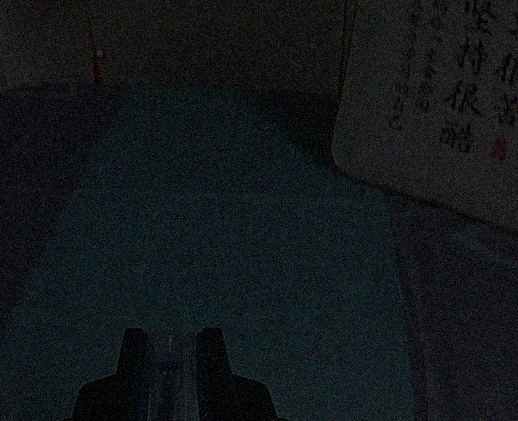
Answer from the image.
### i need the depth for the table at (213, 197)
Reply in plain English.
That's 358 mm.

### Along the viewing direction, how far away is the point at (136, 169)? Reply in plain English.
Close to 381 mm.

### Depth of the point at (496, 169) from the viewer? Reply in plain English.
Depth: 331 mm.

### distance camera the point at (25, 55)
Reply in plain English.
It's about 702 mm away.

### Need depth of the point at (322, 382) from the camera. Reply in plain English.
Close to 247 mm.

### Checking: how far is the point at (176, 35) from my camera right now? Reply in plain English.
The depth is 661 mm.

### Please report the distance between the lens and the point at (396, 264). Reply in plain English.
The depth is 313 mm.

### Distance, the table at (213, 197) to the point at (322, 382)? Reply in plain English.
About 169 mm apart.

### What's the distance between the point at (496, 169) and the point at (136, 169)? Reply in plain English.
About 295 mm apart.

